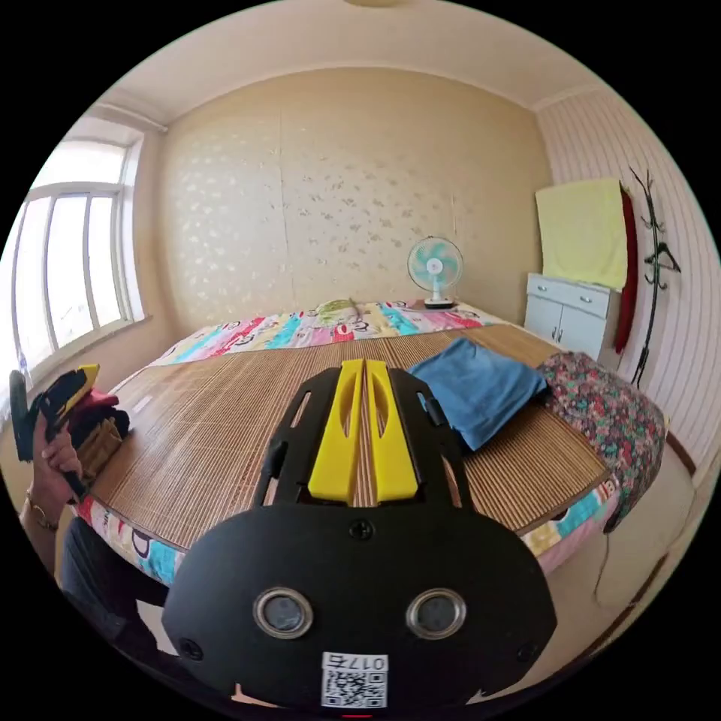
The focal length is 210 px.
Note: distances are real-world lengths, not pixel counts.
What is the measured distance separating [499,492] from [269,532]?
1.060 ft

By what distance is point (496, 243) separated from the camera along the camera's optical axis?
135.5 cm

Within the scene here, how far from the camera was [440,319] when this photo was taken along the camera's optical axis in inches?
39.31

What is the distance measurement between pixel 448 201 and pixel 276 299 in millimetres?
1533

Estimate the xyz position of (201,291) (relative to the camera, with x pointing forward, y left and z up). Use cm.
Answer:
(137.2, 130.9, 63.4)

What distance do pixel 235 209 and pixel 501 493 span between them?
6.600 ft

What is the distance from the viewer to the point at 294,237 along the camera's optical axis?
1293 millimetres

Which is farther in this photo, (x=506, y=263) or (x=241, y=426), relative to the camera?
(x=506, y=263)

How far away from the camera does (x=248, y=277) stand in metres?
1.381

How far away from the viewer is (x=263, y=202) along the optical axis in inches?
45.53

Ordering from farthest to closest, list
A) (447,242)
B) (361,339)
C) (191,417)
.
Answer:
(447,242), (361,339), (191,417)

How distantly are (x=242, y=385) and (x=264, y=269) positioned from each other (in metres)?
1.164

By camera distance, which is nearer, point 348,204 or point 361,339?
point 361,339

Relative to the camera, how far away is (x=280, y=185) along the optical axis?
1.116 metres

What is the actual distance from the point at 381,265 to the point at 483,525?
159.8 cm

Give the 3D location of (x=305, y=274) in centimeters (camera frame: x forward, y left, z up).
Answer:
(141.3, 40.4, 68.2)

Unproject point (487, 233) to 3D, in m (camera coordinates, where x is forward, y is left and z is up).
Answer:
(1.322, -1.040, 1.095)

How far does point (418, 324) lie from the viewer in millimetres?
978

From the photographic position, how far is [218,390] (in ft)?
1.862

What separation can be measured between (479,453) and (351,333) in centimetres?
74.6

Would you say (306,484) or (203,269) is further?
(203,269)

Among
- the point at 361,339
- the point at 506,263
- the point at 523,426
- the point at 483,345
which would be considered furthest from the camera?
the point at 506,263

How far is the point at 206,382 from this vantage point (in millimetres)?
622
